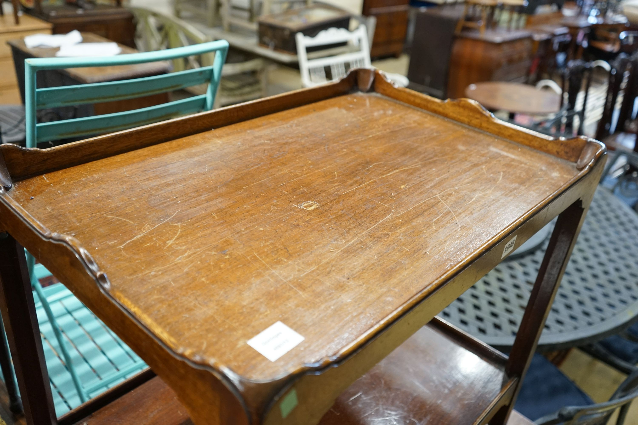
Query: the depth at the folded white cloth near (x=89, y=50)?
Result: Somewhere near 2.37 m.
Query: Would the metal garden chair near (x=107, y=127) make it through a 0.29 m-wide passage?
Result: No
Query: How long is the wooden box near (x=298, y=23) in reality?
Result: 0.45 m or so.
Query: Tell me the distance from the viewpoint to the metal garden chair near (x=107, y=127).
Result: Roughly 1.57 m.
